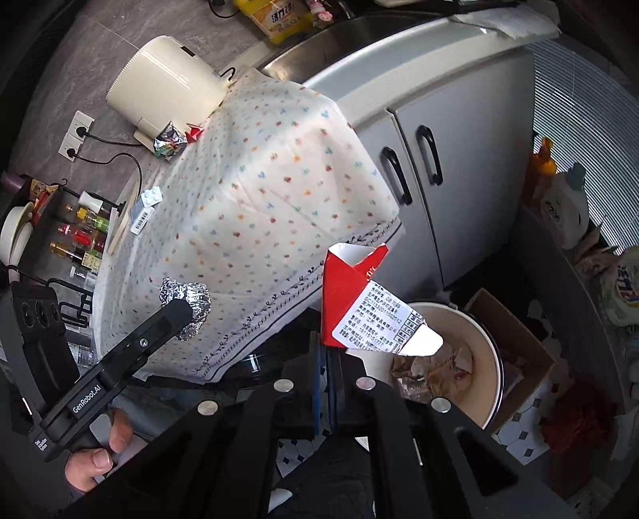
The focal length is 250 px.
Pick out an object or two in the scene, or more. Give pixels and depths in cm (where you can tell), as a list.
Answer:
- bin (485,351): 26.2 cm
- cream appliance (167,83)
- foil ball (199,300): 15.0 cm
- cardboard box (519,359): 48.9 cm

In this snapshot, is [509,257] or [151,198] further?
[509,257]

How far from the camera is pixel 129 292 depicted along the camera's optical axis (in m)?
0.32

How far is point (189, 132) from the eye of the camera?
15.51 inches

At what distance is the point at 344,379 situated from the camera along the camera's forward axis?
0.273 ft

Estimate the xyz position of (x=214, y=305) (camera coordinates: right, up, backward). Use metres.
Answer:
(-0.169, -0.051, -0.371)

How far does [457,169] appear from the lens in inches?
13.42

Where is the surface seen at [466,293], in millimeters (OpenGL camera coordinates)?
(576, -76, -835)

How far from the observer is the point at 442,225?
1.544 feet

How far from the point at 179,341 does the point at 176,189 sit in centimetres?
29.3

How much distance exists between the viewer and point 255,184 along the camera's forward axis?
236mm

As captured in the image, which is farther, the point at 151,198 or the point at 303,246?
the point at 151,198

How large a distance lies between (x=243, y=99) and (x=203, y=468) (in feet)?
1.49

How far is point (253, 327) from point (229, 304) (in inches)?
4.84

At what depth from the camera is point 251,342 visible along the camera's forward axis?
0.53 metres

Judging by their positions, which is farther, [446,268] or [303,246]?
[446,268]

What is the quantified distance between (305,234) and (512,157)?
18.34 inches

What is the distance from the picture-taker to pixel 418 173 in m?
0.33
